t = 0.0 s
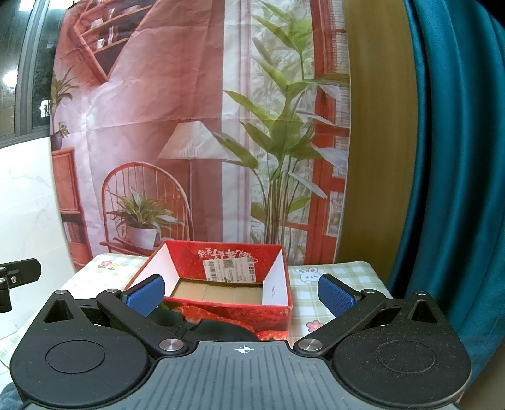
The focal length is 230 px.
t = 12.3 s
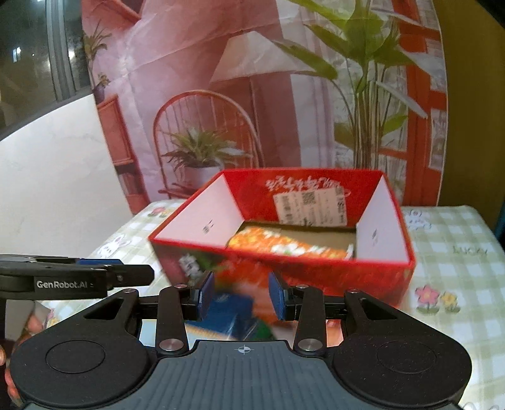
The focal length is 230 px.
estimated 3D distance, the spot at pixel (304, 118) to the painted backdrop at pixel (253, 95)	15 centimeters.
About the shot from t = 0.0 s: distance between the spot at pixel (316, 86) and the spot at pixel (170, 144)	51 centimeters.
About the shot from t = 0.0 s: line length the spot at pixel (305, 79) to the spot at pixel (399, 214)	58 centimeters.
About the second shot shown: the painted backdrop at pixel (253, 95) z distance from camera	57 centimeters.
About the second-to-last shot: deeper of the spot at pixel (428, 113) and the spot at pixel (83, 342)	The spot at pixel (428, 113).
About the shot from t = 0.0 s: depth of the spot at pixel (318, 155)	68 centimeters.
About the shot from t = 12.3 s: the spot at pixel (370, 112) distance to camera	45 centimeters.
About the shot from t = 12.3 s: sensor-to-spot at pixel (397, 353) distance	5 centimeters.
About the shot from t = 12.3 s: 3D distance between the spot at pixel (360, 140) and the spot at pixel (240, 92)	34 centimeters.
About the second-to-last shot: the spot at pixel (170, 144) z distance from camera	75 centimeters.
